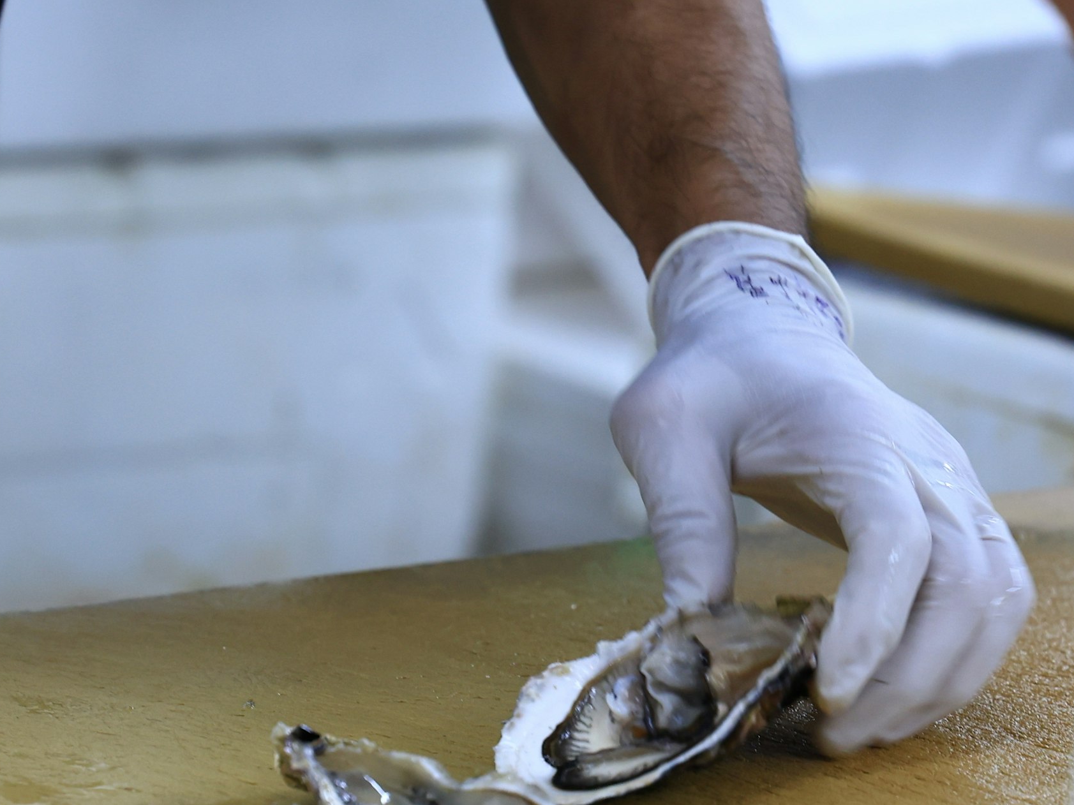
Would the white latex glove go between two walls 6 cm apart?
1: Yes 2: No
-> 2
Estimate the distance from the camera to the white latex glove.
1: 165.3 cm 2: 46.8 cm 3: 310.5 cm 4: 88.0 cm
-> 4
